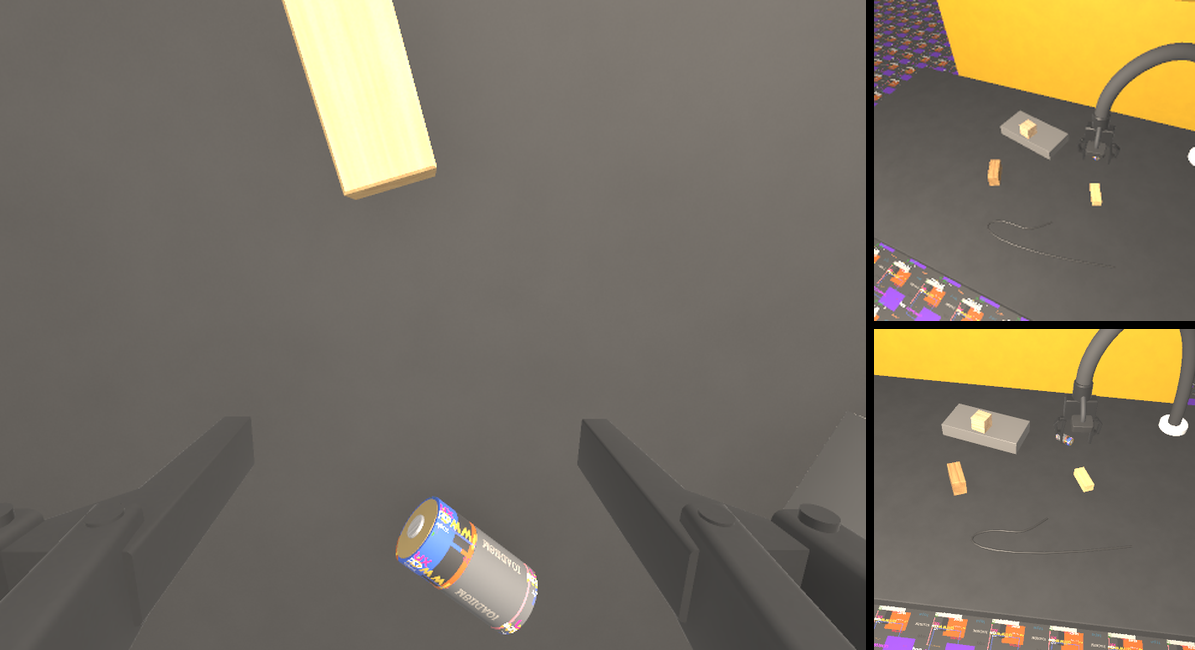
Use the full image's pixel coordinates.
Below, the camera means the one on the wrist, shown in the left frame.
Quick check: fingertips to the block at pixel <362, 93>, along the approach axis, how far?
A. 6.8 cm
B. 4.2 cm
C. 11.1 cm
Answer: B
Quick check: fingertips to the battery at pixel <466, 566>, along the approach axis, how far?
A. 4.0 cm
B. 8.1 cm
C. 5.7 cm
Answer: A
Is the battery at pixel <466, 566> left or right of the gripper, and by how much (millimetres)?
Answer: right by 17 mm
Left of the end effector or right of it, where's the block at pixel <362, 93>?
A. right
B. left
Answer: B
